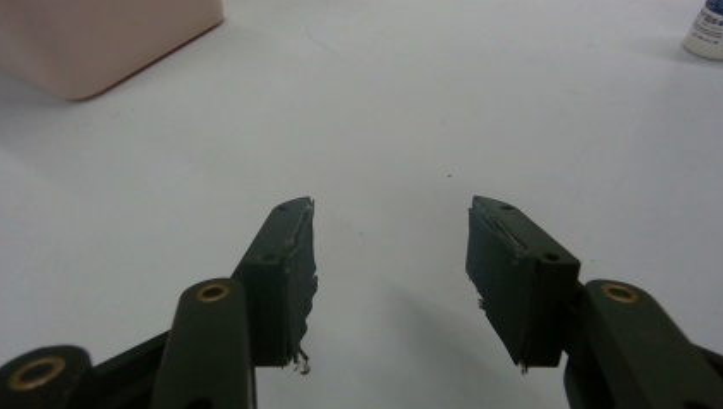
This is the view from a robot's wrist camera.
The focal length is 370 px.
Operator: From this vantage point, how far off is the box at [107, 38] in cm? Roughly is fine.
Robot: 23
Operator: From this vantage point, how far off is point [588, 241] in cm? Roughly is fine.
Robot: 14
Operator: From this vantage point, how far off is point [246, 174] in cm? Roughly is fine.
Robot: 19
